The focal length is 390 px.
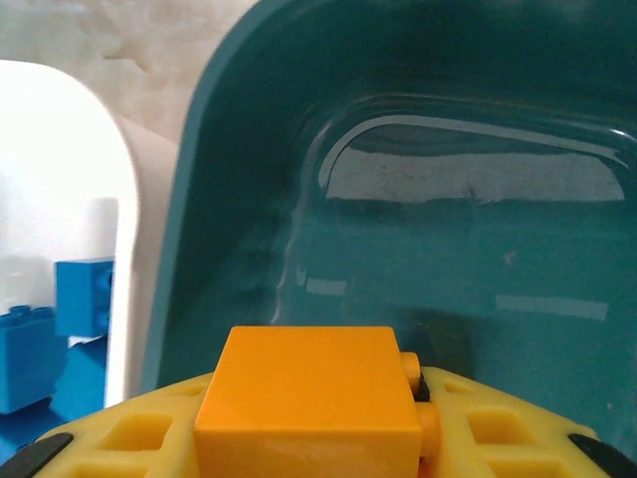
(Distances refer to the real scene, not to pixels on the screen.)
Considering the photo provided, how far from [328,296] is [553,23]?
4.55 inches

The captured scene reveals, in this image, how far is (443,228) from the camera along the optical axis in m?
0.150

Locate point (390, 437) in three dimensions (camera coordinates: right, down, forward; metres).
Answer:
(0.012, 0.031, 0.062)

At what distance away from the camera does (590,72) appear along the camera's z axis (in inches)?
4.55

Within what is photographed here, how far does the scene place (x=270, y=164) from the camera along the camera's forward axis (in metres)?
0.139

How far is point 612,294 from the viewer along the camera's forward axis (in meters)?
0.135

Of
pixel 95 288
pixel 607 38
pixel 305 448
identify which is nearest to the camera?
pixel 305 448

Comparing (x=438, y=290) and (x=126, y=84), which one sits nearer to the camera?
(x=438, y=290)

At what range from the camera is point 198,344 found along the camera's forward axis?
124 millimetres

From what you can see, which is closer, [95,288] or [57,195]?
[95,288]

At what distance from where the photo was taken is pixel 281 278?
16.2cm

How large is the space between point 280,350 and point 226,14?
158 mm

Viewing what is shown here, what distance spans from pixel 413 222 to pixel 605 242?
2.59 inches

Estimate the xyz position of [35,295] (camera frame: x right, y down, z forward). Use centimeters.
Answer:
(-15.4, 2.8, 21.1)

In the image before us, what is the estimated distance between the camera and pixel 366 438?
0.205ft

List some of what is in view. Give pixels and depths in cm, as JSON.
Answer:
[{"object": "orange lego", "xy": [304, 382], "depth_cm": 7.3}, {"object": "teal container", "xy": [398, 199], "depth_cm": 15.4}]

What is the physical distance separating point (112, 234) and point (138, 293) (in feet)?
0.297

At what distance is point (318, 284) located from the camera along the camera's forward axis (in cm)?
16.4
